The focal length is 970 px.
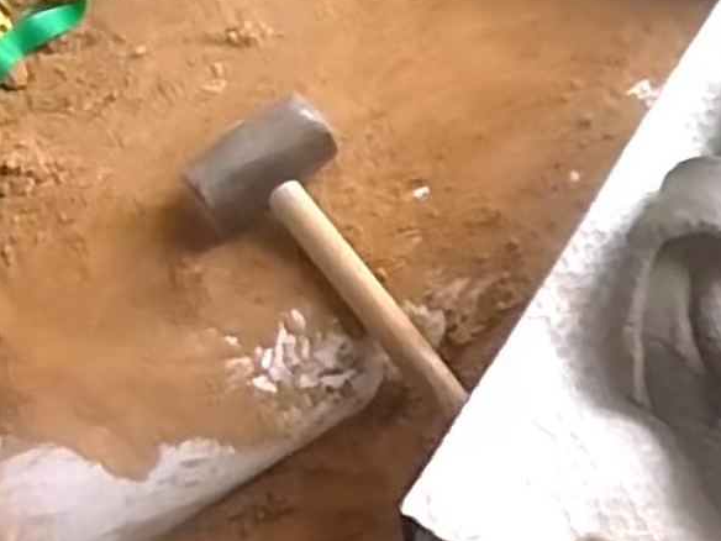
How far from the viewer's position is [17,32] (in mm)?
823

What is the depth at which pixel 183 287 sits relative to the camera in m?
0.748

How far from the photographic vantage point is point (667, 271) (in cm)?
39.1

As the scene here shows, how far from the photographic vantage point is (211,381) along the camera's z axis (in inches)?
27.67

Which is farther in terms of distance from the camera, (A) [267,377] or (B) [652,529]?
(A) [267,377]

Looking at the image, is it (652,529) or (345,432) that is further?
(345,432)

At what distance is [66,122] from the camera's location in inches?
31.35

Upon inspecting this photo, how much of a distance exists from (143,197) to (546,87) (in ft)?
1.146

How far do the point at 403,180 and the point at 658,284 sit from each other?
42.2cm

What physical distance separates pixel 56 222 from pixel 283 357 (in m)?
0.213

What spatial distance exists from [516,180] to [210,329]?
0.891ft

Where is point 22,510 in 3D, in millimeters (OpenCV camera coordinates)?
(-238, 171, 664)

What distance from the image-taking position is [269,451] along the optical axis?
71.9 cm

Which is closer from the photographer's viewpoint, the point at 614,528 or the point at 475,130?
the point at 614,528

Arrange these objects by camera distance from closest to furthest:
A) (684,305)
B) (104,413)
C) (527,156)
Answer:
1. (684,305)
2. (104,413)
3. (527,156)

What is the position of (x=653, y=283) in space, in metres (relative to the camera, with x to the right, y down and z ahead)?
(0.106, 0.004, 0.389)

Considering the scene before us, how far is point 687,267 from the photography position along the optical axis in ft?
1.280

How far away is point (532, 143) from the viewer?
0.821 m

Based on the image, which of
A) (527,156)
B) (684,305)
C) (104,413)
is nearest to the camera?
(684,305)

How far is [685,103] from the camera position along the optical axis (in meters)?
0.432

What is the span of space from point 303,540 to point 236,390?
0.129 metres

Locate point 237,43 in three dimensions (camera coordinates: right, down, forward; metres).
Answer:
(-0.108, -0.200, 0.843)

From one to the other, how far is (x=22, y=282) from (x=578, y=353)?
474mm
